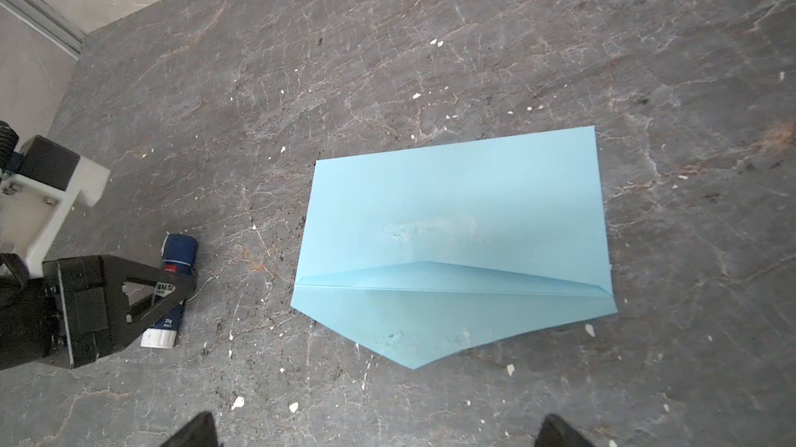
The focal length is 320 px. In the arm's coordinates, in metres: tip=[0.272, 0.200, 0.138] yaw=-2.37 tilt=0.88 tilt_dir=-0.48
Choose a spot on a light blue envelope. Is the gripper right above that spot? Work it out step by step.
Light blue envelope: at (455, 248)
Where the gripper would land: (447, 397)
Error right in the picture ≈ 0.014 m
Error up in the picture ≈ 0.091 m
Picture right, in the arm's axes = (cos(yaw), sin(yaw)) = (cos(-2.37), sin(-2.37)) = (-0.717, -0.697)
Picture up, in the arm's axes = (-sin(yaw), cos(yaw)) = (0.697, -0.717)
Move = error right × picture right + error up × picture up = 0.014 × (-0.717, -0.697) + 0.091 × (0.697, -0.717) = (0.053, -0.075) m
Target = tip + move = (0.272, 0.200) + (0.053, -0.075) = (0.325, 0.125) m
Length of the move = √(0.053² + (-0.075)²) = 0.092 m
Lined up (within 0.02 m)? 0.092 ≥ 0.02, so no
